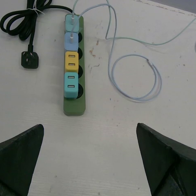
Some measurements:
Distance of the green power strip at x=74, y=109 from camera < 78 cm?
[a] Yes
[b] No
[a]
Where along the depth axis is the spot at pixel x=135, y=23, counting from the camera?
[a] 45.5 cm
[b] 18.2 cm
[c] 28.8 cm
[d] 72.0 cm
[a]
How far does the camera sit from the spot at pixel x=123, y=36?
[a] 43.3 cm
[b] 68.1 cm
[a]
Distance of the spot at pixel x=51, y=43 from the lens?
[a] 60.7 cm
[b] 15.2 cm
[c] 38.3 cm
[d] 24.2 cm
[c]
